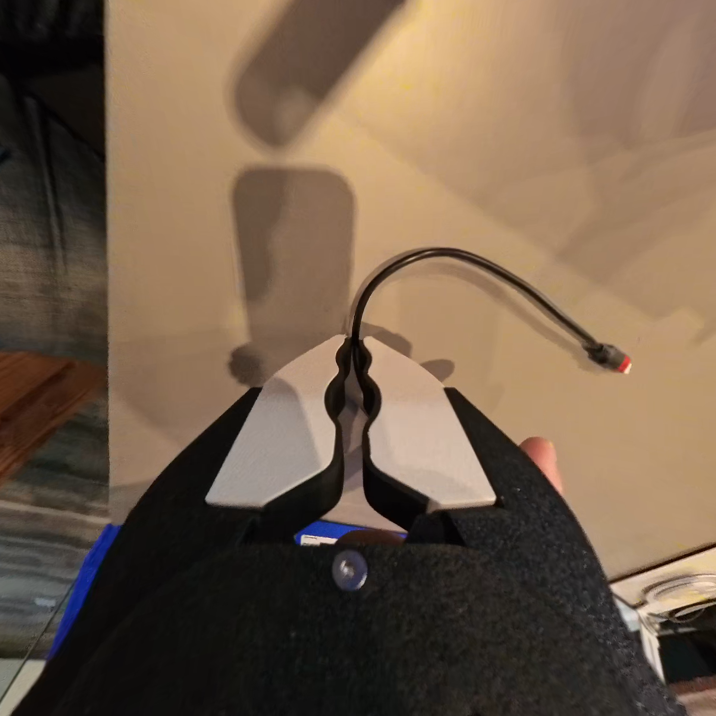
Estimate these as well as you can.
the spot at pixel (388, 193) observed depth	11.9cm.
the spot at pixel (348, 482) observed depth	22.9cm.
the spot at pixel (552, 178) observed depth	11.8cm.
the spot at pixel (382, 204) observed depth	12.1cm.
